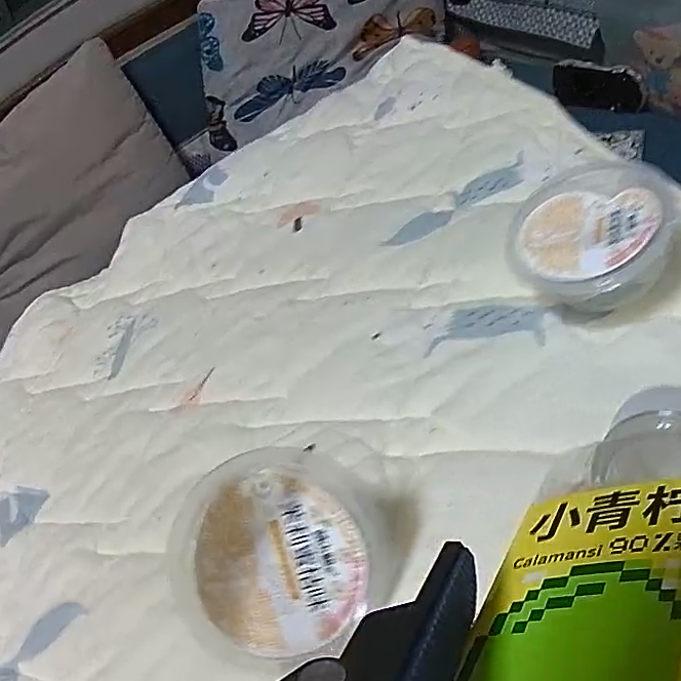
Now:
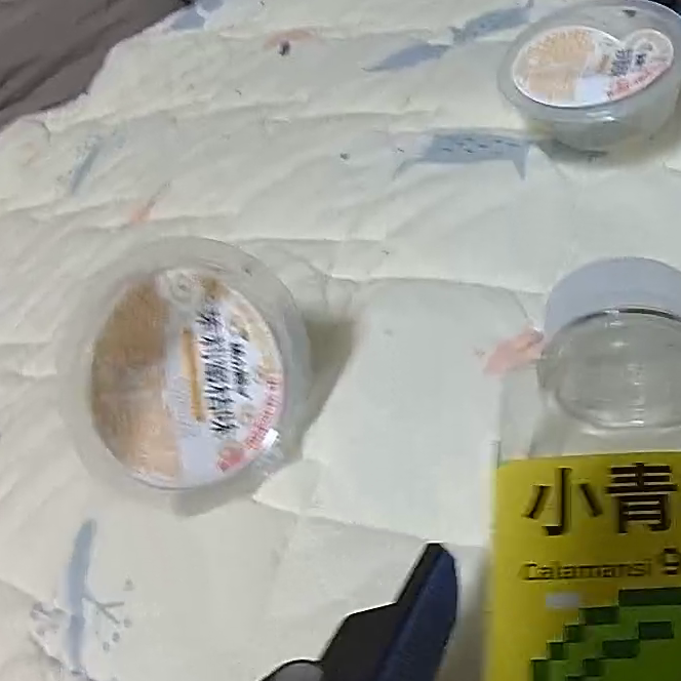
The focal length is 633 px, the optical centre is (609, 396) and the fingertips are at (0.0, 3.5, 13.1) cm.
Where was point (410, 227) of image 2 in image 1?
[452, 402]
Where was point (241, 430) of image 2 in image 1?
[334, 603]
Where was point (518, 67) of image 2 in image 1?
[524, 241]
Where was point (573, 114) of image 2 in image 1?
[581, 285]
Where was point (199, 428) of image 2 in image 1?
[296, 605]
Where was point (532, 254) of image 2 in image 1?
[566, 419]
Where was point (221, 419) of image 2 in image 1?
[315, 596]
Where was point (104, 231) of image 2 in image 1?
[156, 414]
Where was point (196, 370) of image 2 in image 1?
[286, 556]
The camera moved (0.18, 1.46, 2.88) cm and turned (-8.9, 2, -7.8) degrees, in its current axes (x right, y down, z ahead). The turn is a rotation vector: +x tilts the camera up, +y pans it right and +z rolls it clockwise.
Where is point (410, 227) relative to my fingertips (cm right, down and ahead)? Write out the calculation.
Same point in image 1: (452, 402)
Lens distortion: too large to triangulate
Depth by eye ≈ 19.8 cm
Right of the camera ≈ -6.6 cm
Down from the camera ≈ -5.6 cm
Offset = (right, down, depth) - fingertips = (-6.6, -5.6, 19.8) - (0.0, 3.5, 13.1) = (-6.6, -9.1, 6.7) cm
If I closed now, would that point be between the fingertips? no
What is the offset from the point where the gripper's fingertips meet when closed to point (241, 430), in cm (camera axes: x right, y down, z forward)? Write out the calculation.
Same point in image 1: (334, 603)
Lens distortion: too large to triangulate
Depth by eye ≈ 14.7 cm
Right of the camera ≈ -9.7 cm
Down from the camera ≈ 0.9 cm
Offset = (right, down, depth) - fingertips = (-9.7, 0.9, 14.7) - (0.0, 3.5, 13.1) = (-9.7, -2.6, 1.6) cm
If I closed now, would that point be between the fingertips? no
